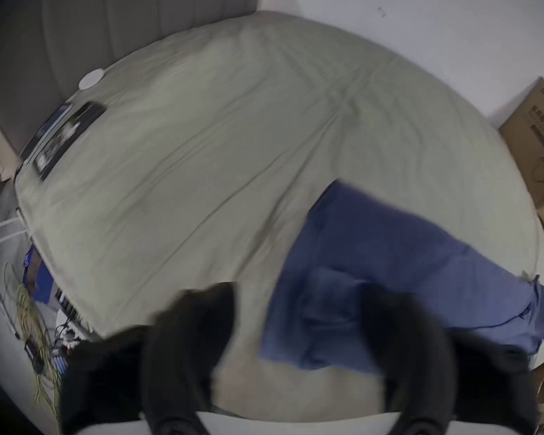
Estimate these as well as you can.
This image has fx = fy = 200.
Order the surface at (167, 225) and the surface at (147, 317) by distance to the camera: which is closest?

The closer one is the surface at (147, 317).

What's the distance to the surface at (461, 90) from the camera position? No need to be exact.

Maybe 55 cm.

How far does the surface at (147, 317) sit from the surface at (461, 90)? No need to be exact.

Roughly 133 cm in a straight line.

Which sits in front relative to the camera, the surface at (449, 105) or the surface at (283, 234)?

The closer one is the surface at (283, 234).

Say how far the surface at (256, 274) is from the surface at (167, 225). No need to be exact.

They're about 9 cm apart.

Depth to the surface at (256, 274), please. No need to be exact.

Approximately 16 cm.

